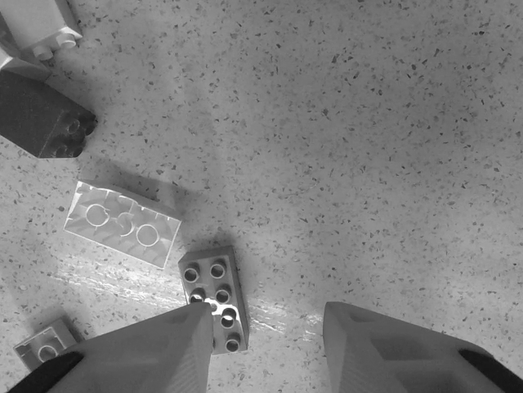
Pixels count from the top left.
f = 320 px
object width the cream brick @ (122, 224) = 34 mm.
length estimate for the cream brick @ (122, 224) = 64 mm.
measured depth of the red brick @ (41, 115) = 169 mm.
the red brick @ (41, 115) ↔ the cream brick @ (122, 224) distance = 72 mm.
